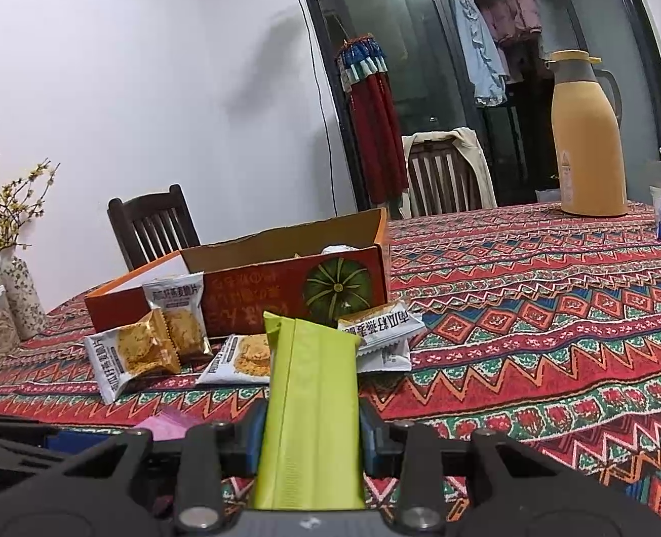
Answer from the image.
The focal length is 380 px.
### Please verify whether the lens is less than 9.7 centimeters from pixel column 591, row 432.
Nope.

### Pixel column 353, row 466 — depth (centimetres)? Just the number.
9.8

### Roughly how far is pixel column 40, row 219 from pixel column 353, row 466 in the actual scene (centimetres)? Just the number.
99.7

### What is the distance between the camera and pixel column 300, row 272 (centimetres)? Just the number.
30.3

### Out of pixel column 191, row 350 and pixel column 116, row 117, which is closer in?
pixel column 191, row 350

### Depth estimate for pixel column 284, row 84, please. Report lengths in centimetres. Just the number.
192.7

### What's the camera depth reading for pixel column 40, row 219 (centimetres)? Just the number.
74.1

